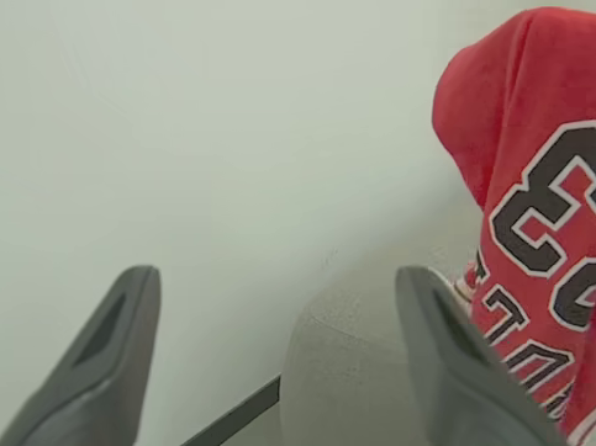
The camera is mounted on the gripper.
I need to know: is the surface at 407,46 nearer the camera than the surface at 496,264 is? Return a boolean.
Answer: false
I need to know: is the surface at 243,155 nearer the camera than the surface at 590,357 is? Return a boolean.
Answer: false
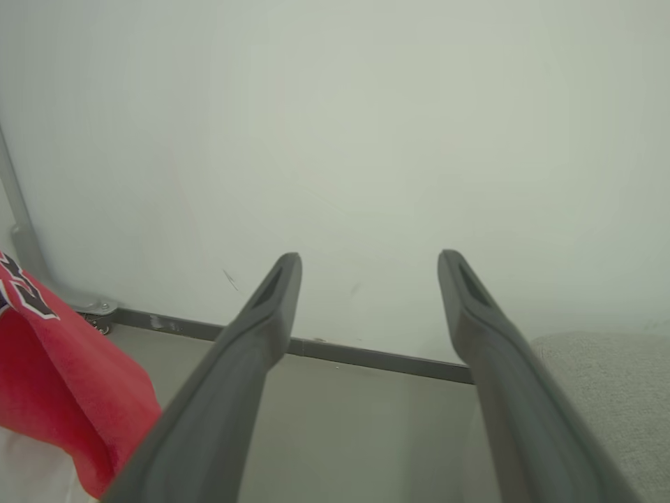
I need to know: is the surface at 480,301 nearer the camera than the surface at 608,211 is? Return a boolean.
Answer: true
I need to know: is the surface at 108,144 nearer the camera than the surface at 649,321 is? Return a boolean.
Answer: false
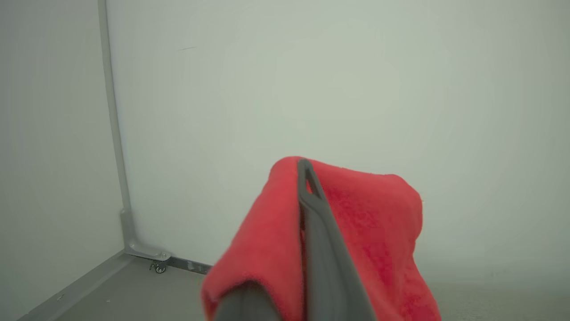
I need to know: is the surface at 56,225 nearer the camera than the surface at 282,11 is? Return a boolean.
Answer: false
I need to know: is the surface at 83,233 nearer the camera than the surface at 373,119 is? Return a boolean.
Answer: false
